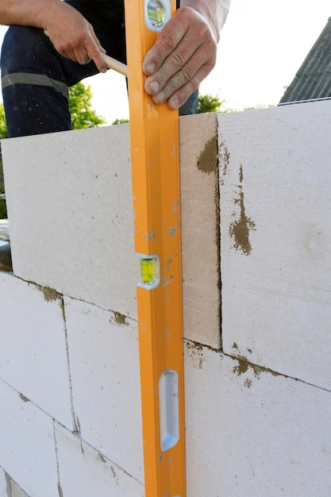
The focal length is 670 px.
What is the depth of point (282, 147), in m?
0.668
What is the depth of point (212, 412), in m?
0.790
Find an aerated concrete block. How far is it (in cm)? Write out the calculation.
Pixel: (101, 218)
Opposite edges: (5, 175), (218, 263)
Apparent span = √((218 − 5)² + (263 − 175)²) = 230 px
Real span ≈ 30.4 cm
Depth = focal length × real span ÷ apparent span = 670 × 30.4 ÷ 230 = 88.6 cm
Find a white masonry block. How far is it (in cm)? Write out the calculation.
Pixel: (200, 229)
Opposite edges: (198, 116), (203, 343)
Apparent span = √((203 − 198)² + (343 − 116)²) = 227 px
Real span ≈ 25.8 cm
Depth = focal length × real span ÷ apparent span = 670 × 25.8 ÷ 227 = 76.1 cm
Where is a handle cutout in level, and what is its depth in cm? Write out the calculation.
Pixel: (169, 409)
Opposite edges: (168, 449), (169, 369)
Apparent span = √((169 − 168)² + (449 − 369)²) = 80 px
Real span ≈ 9.7 cm
Depth = focal length × real span ÷ apparent span = 670 × 9.7 ÷ 80 = 81.2 cm
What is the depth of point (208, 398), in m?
0.792
